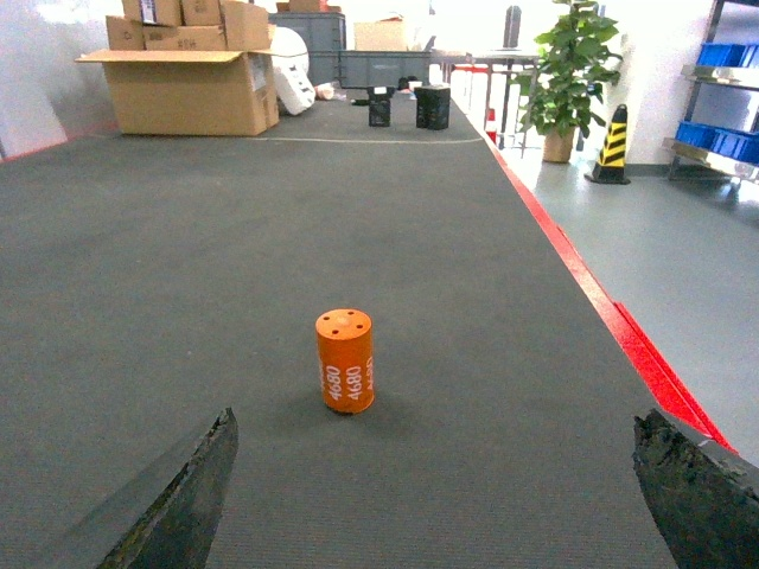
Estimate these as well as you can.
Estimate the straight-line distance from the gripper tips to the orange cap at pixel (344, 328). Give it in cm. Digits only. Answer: 27.1
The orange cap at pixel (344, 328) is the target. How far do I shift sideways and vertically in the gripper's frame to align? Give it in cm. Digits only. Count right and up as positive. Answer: [-4.6, -13.7]
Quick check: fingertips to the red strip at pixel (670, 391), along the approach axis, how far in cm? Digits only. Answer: 25.0
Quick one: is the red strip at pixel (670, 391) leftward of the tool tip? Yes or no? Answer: no
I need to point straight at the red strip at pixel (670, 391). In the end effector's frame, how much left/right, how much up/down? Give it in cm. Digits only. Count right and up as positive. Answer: [24.2, -21.6]
